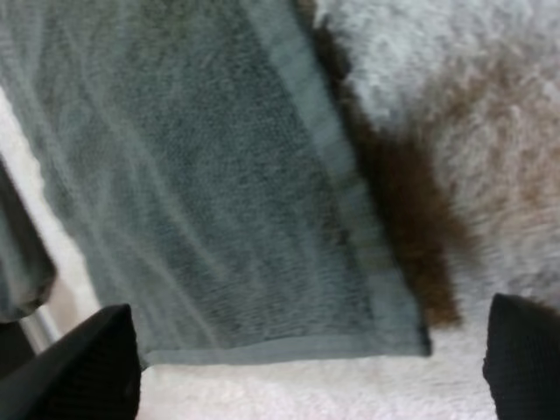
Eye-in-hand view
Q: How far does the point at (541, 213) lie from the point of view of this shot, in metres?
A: 0.106m
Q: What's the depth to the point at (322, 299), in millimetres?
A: 175mm
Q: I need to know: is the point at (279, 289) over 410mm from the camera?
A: no
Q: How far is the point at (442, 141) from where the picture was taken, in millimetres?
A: 117mm
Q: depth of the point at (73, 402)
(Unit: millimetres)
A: 77mm
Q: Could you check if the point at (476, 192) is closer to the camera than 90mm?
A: no
